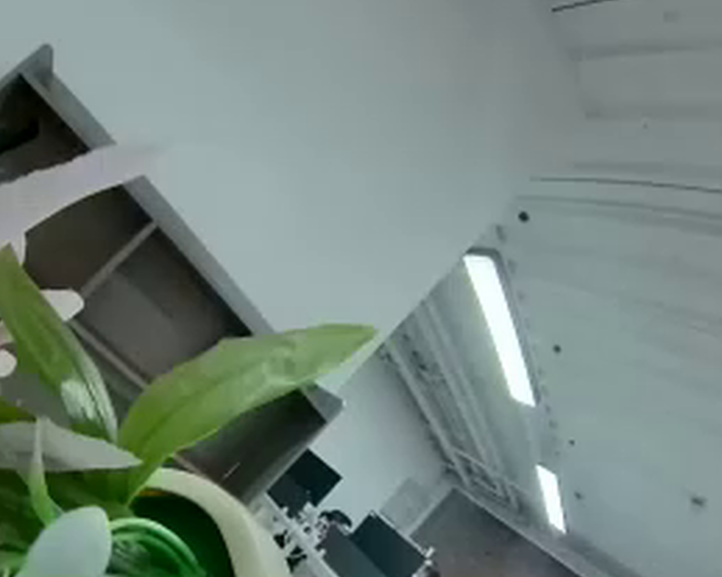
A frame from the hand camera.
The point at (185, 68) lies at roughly 763 millimeters from the camera.
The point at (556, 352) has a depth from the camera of 2857 millimeters.
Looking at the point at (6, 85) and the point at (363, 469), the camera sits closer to the point at (6, 85).
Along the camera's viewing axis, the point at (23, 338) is 86 millimeters out.
